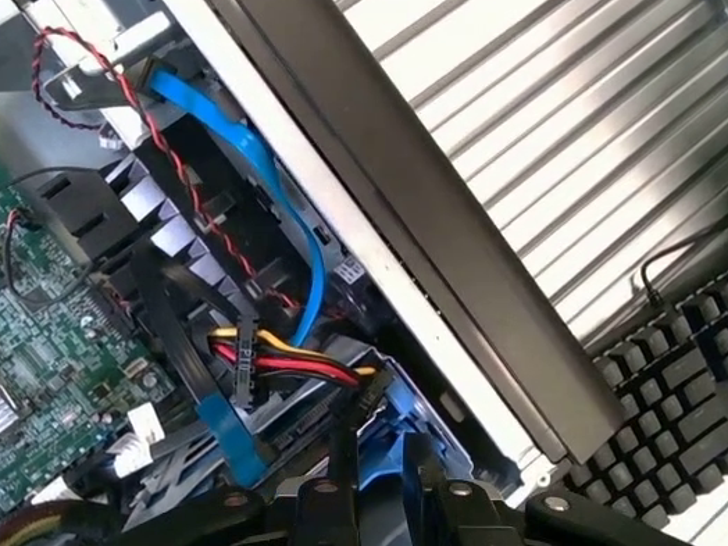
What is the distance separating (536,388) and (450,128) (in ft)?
0.766

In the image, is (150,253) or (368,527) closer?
(150,253)

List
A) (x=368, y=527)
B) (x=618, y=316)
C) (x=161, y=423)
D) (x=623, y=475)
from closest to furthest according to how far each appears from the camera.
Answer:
(x=368, y=527), (x=161, y=423), (x=623, y=475), (x=618, y=316)

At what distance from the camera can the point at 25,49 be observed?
0.240 metres

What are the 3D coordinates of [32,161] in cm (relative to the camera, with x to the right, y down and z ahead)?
(-19.0, -6.4, 30.5)

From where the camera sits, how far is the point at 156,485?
221mm

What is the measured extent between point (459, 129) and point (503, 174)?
1.70 inches

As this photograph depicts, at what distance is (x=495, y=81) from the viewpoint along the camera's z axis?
385mm

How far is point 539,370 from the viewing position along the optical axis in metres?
0.186

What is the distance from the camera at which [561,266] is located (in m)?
0.389

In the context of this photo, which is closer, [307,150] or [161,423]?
[307,150]

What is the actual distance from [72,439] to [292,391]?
0.544ft

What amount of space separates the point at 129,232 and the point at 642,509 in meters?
0.353

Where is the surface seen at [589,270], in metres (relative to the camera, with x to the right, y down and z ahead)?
(0.159, -0.002, 0.393)

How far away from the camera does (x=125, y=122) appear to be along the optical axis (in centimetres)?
23.0

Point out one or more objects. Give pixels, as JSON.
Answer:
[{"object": "cables", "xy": [291, 360]}]

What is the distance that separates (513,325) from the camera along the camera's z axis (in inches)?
7.28

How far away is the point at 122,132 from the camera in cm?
23.0
